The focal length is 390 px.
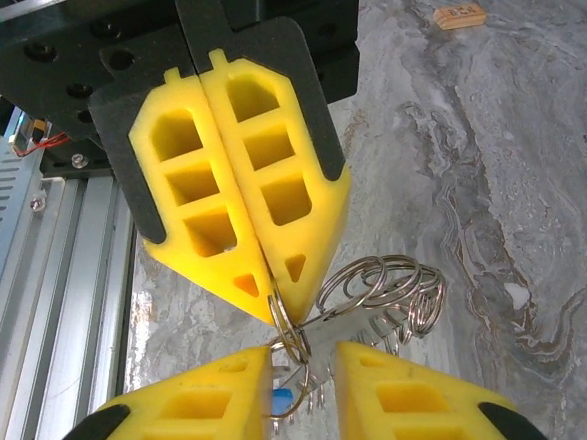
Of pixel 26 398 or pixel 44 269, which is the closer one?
pixel 26 398

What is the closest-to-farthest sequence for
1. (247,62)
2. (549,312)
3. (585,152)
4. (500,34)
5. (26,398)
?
(247,62) → (26,398) → (549,312) → (585,152) → (500,34)

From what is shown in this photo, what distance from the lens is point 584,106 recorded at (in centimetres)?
42.3

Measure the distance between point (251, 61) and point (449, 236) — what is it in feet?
0.917

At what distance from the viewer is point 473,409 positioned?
0.201 ft

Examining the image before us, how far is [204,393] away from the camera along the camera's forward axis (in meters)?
0.072

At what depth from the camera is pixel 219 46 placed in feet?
0.291

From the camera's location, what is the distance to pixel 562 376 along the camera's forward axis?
0.870ft

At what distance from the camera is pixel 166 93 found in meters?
0.089

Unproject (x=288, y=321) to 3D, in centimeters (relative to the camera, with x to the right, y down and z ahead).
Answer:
(-0.1, 2.4, 9.1)

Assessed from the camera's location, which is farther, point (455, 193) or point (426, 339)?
point (455, 193)

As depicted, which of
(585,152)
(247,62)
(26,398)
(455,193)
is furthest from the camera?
(585,152)

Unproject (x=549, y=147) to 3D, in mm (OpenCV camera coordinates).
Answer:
(259, -73, 386)

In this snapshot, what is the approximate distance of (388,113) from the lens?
0.407 meters

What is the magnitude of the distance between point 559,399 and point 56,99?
0.324 metres

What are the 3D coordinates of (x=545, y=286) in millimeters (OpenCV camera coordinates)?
(199, 53, 302)

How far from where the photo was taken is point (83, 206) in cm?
33.4

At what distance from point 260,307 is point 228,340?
19.5cm

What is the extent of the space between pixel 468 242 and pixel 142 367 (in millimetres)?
267

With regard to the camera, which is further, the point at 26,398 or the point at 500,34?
the point at 500,34

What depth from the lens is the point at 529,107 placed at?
1.375 ft

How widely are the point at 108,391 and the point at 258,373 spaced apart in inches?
8.92

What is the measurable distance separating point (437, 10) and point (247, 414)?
0.573 m
